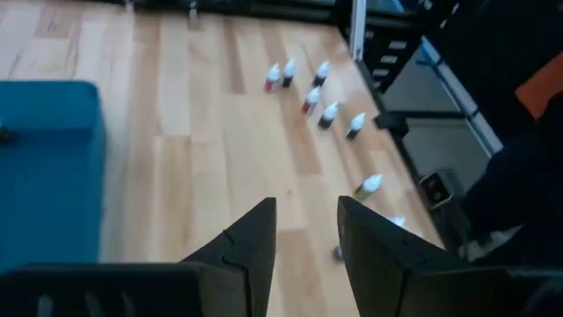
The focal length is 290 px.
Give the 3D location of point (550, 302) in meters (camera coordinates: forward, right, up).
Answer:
(0.035, 0.033, -0.017)

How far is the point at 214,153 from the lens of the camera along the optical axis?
1.255 ft

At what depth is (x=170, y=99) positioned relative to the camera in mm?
415

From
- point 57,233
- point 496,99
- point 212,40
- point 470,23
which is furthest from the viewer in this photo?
point 470,23

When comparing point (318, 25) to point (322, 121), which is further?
point (318, 25)

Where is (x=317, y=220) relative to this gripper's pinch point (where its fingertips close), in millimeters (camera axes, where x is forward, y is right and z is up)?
(253, 33, -57)

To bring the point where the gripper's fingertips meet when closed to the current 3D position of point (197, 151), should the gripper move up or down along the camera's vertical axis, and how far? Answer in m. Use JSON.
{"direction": "up", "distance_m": 0.032}

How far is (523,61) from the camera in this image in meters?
1.759

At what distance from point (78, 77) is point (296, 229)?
0.370 meters

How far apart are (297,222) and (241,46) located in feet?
1.125

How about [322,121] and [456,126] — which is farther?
[456,126]

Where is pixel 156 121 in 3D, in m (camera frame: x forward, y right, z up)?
(0.388, -0.174, 0.053)

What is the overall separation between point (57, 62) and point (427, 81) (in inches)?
93.13

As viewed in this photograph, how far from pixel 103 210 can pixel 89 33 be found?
314 millimetres

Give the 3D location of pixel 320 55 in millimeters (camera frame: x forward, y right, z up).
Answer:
(563, 74, 209)

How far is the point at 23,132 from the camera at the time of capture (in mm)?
336

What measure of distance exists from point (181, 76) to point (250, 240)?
1.418ft

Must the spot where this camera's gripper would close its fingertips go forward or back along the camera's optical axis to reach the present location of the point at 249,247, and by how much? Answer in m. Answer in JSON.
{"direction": "back", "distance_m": 0.043}

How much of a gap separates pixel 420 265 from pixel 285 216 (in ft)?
0.998

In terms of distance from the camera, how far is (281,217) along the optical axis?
354mm

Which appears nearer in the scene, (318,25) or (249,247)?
(249,247)

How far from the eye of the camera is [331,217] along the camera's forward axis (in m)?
0.370

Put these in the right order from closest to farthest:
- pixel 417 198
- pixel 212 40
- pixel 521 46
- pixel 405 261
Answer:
1. pixel 405 261
2. pixel 417 198
3. pixel 212 40
4. pixel 521 46

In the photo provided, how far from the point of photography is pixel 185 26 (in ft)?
1.680

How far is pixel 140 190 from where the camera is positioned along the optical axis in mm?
331

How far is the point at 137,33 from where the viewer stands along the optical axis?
476mm

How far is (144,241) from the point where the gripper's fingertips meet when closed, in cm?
25.8
